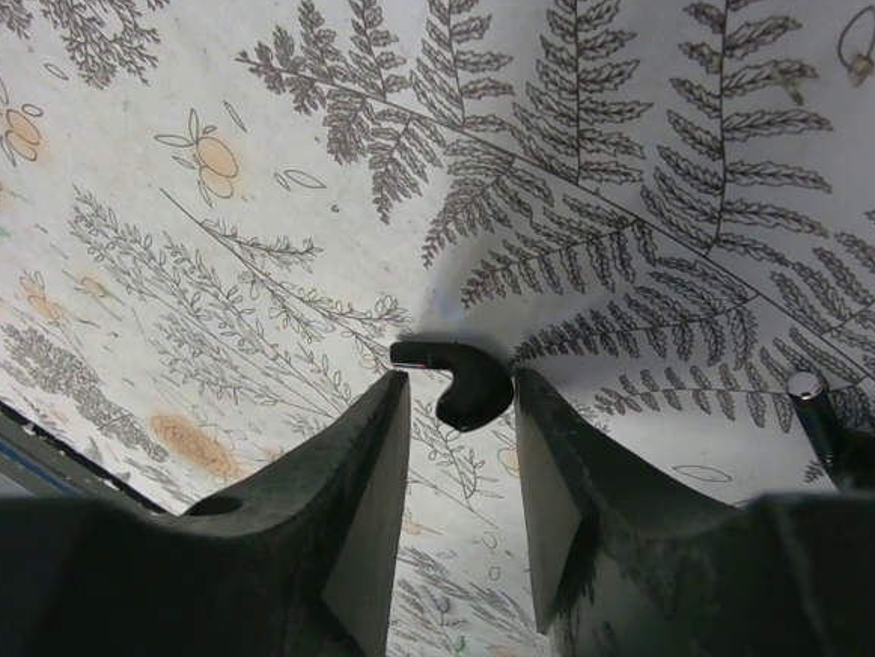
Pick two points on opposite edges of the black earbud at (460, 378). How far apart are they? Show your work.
Actual size: about 2.4 cm
Opposite edges: (427, 341), (495, 418)
Size in the image = sqrt((495 - 427)^2 + (418 - 341)^2) = 103 px
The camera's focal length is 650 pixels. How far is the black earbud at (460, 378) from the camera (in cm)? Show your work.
Depth = focal length * actual size / size in the image = 650 * 2.4 / 103 = 15.1 cm
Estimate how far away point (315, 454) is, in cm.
9.3
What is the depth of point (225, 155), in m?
0.138
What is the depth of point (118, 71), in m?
0.134
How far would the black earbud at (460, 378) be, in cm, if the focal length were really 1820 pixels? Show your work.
Depth = focal length * actual size / size in the image = 1820 * 2.4 / 103 = 42.4 cm
